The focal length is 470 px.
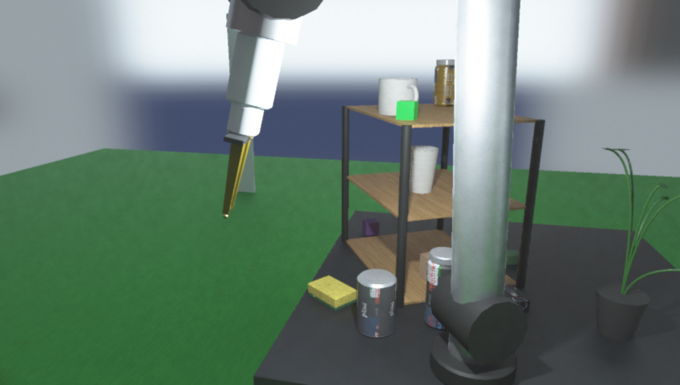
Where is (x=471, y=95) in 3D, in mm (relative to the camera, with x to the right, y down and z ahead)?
(178, -132, 635)

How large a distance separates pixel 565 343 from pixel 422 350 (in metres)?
0.27

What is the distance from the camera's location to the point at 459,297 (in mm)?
736

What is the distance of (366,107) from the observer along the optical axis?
1213 mm

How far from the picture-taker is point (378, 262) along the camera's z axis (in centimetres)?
119.2

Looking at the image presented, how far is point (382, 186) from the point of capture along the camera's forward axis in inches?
46.52

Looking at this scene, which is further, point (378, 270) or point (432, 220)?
point (432, 220)

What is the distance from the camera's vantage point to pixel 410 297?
101.8 centimetres

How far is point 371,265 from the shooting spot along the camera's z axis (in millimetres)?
1174

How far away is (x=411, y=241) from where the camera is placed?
4.376 feet

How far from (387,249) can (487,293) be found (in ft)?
1.86

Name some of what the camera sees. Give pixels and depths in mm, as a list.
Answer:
- cube [370, 227]: 1379 mm
- cup [422, 168]: 1098 mm
- jar [444, 83]: 1203 mm
- sponge [332, 293]: 990 mm

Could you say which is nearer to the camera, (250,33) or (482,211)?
(250,33)

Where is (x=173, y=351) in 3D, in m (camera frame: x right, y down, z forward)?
(-0.718, 0.687, 2.026)

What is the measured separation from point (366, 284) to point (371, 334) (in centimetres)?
10.1

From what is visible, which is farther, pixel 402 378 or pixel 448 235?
pixel 448 235

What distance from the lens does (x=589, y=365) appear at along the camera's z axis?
0.81 meters

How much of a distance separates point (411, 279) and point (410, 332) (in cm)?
21.6
